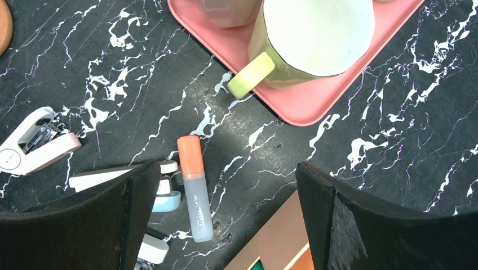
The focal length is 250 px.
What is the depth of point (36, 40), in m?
0.251
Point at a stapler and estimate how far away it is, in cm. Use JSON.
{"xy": [35, 145], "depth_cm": 23.7}
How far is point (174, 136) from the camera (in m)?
0.272
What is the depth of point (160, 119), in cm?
27.0
